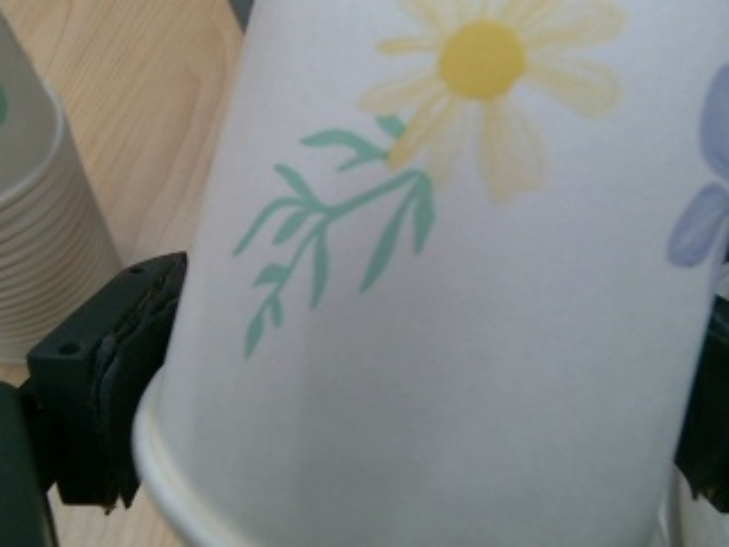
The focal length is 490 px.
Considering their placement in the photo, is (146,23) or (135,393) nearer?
(135,393)

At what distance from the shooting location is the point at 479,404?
0.054 m

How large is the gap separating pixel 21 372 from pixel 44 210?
0.292 ft

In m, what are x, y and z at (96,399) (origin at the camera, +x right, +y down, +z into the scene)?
(-0.036, 0.017, 0.064)

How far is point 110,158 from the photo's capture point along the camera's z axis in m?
0.263

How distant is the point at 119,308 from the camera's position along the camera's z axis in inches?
2.93

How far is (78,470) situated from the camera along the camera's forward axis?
6.7 centimetres

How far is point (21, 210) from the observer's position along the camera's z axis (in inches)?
5.45

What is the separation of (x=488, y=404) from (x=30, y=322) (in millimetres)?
184

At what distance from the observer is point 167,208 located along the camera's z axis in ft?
0.829

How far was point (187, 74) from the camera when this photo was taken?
311mm

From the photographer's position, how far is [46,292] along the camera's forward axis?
0.170 metres

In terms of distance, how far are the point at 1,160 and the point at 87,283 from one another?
0.073 meters

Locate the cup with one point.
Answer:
[449, 297]

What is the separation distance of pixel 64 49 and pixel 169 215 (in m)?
0.154

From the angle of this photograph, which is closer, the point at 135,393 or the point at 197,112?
the point at 135,393

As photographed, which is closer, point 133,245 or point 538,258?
point 538,258

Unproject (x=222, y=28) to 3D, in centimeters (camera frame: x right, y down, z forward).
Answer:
(-10.1, -17.3, 34.1)
